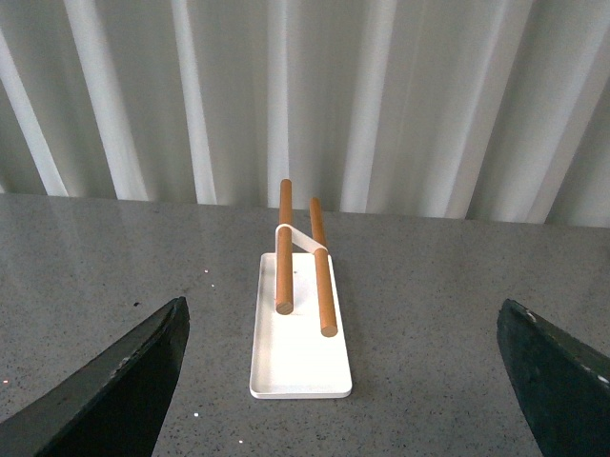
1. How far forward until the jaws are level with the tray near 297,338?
259 millimeters
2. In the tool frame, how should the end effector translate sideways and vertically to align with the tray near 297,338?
17 millimeters left, 270 millimeters down
